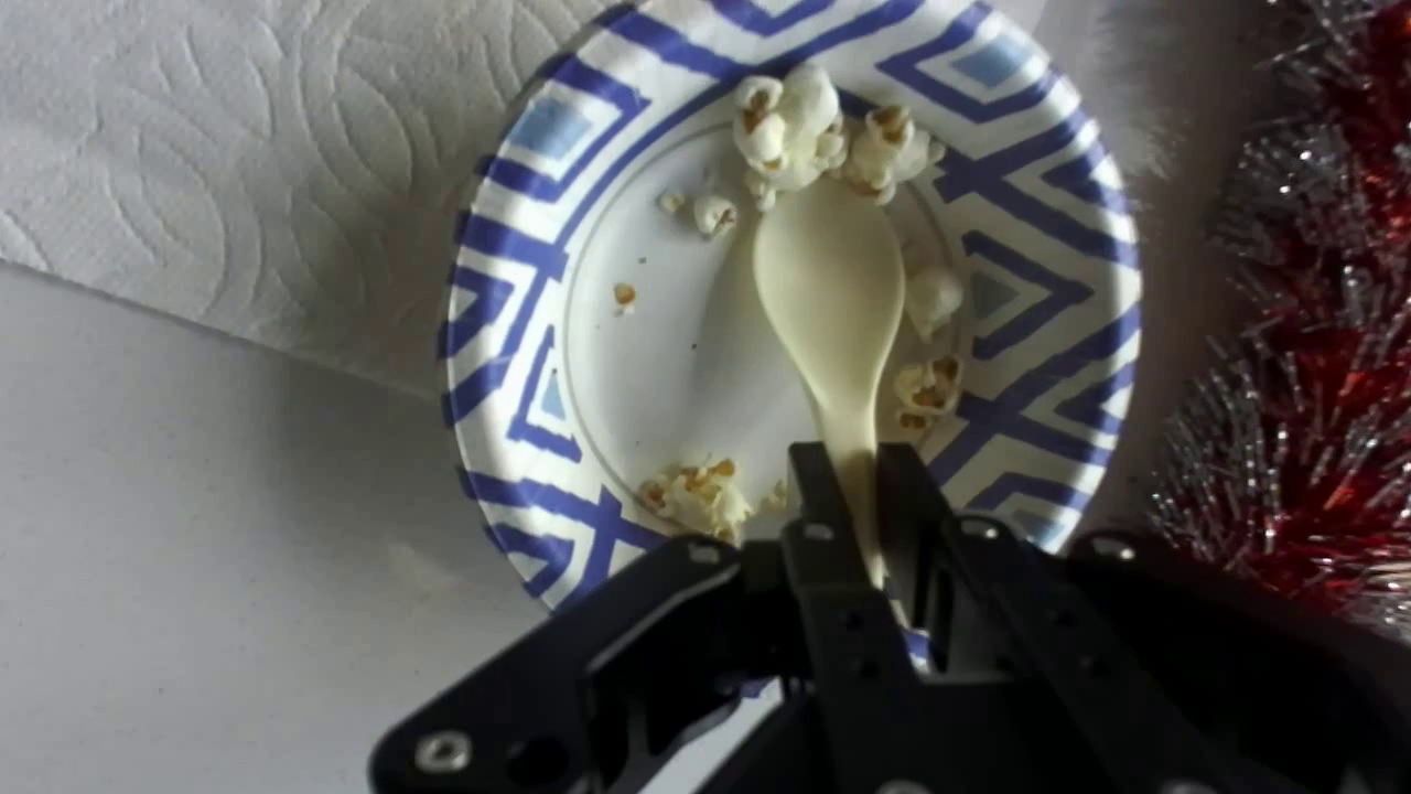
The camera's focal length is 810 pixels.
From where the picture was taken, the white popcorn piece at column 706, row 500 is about 7 inches away.
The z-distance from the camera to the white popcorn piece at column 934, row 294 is 8 inches.
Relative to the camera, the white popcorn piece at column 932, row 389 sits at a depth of 8 inches.
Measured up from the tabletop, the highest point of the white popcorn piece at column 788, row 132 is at 1 inch.
